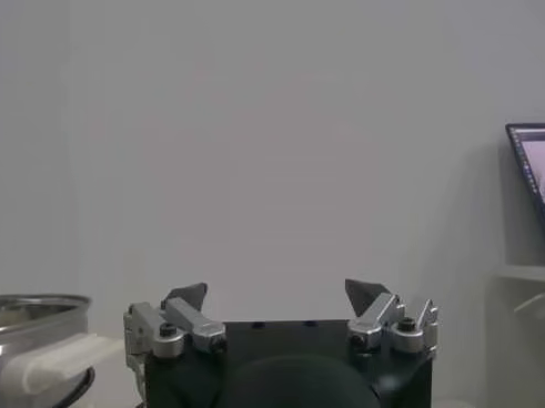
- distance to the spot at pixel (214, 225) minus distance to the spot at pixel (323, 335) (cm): 46.4
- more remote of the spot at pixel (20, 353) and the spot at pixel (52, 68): spot at pixel (52, 68)
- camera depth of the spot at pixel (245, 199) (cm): 62.7
